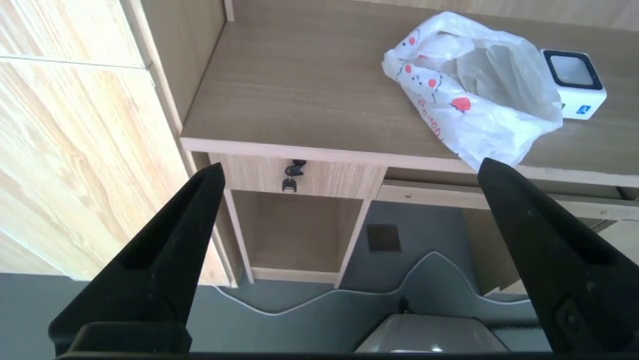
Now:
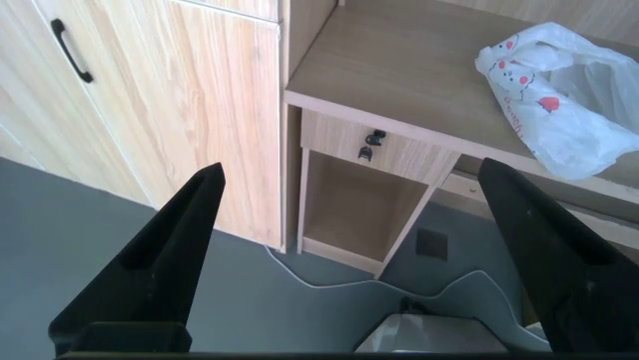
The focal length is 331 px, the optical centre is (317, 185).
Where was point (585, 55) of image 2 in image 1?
[484, 40]
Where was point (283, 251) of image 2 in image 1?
[234, 286]
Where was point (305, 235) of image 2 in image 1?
[252, 265]
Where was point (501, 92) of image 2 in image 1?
[414, 95]
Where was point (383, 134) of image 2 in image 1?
[303, 162]
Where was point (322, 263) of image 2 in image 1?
[279, 286]
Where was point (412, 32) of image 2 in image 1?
[313, 39]
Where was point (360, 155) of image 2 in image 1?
[284, 187]
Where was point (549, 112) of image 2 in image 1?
[463, 113]
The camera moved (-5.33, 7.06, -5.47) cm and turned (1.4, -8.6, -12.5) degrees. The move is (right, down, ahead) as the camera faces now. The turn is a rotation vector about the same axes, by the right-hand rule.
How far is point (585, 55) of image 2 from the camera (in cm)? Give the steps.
Match in image 1: (484, 40)
Lens distortion: small
Corrected for the turn = (484, 40) rotated by (-1.4, 8.6, 12.5) degrees = (580, 84)
Shift in y = 84 - 55 = 29 px
Pixels from centre = 84 - 185 = -101 px
Depth = (focal length × move down - pixels from centre × move ahead) / shift = (331 × 7.06 - (-101) × (-5.47)) / 29 = (2336.86 - 552.47) / 29 = 1784.39 / 29 = 61.5 cm
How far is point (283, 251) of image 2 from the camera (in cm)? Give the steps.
Match in image 1: (234, 286)
Lens distortion: small
Corrected for the turn = (234, 286) rotated by (-1.4, 8.6, 12.5) degrees = (264, 277)
Shift in y = 277 - 251 = 26 px
Pixels from centre = 277 - 185 = 92 px
Depth = (focal length × move down - pixels from centre × move ahead) / shift = (331 × 7.06 - 92 × (-5.47)) / 26 = (2336.86 - (-503.24)) / 26 = 2840.1 / 26 = 109.2 cm
